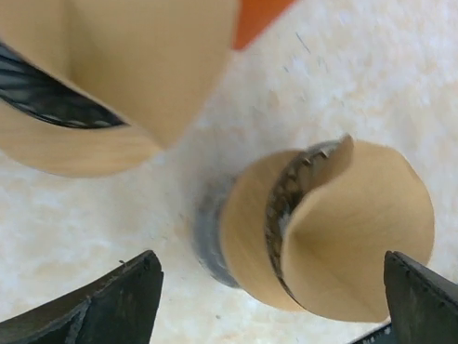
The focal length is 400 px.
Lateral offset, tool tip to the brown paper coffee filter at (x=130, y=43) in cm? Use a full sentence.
Relative to the jaws, the side-to-side position of the brown paper coffee filter at (x=130, y=43) is 5.6 centimeters to the left.
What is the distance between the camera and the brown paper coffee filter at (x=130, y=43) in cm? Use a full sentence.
The z-distance from the camera to the brown paper coffee filter at (x=130, y=43) is 15.7 centimeters.
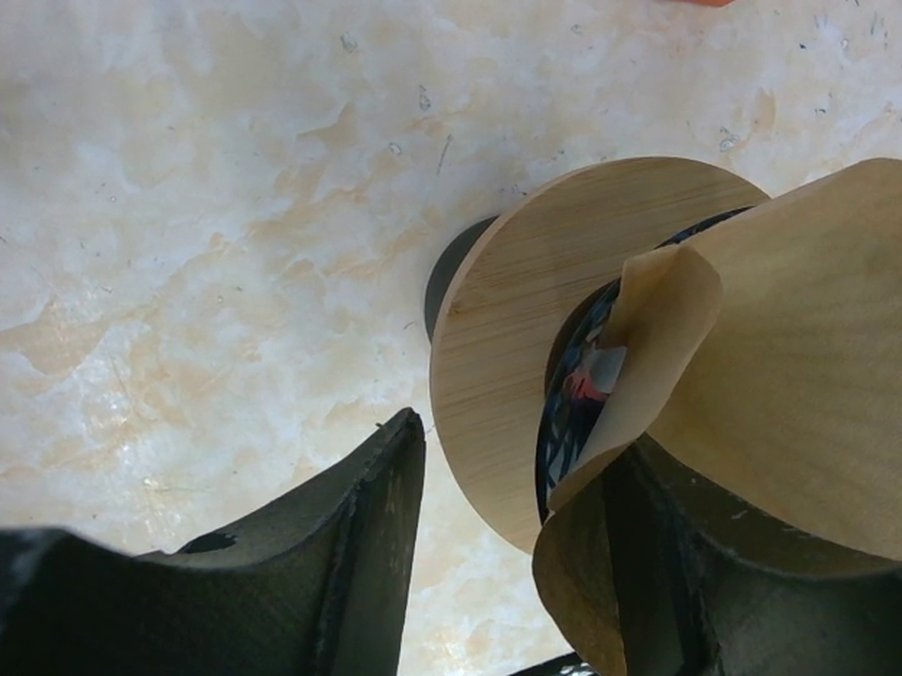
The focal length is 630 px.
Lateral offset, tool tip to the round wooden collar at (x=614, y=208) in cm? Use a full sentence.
Relative to the jaws, the side-to-side position of the round wooden collar at (x=614, y=208) is 2.6 centimeters to the right.
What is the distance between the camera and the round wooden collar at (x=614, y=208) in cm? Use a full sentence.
The z-distance from the camera to the round wooden collar at (x=614, y=208) is 16.0 centimeters.
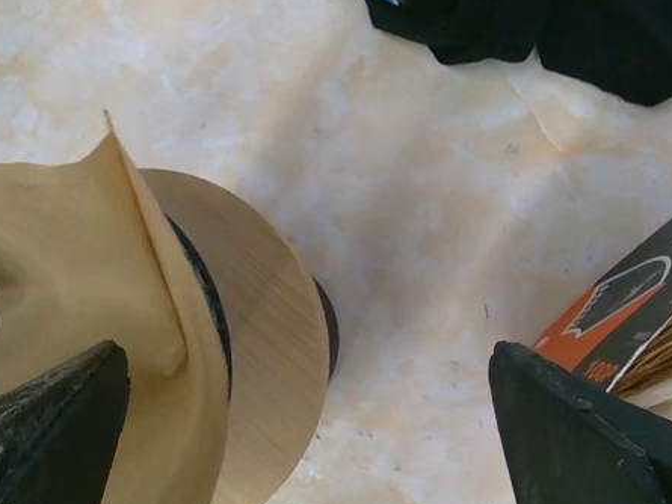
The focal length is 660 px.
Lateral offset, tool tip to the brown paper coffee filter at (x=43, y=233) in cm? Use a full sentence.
Relative to the jaws, the side-to-side position of the brown paper coffee filter at (x=43, y=233) is 6.0 centimeters to the left.
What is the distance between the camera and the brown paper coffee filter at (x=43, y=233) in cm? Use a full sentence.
The z-distance from the camera to the brown paper coffee filter at (x=43, y=233) is 14.6 centimeters.
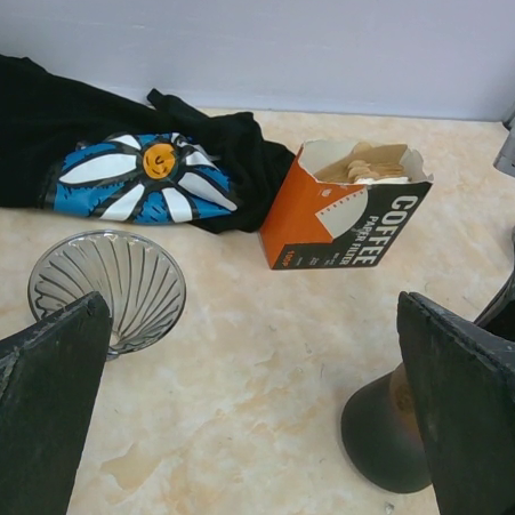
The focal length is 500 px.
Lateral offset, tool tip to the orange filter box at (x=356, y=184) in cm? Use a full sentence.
Relative to the jaws, the side-to-side position of the orange filter box is 9.4 centimeters to the right.
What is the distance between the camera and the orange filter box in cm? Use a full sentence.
The z-distance from the camera to the orange filter box is 44.6 centimeters.
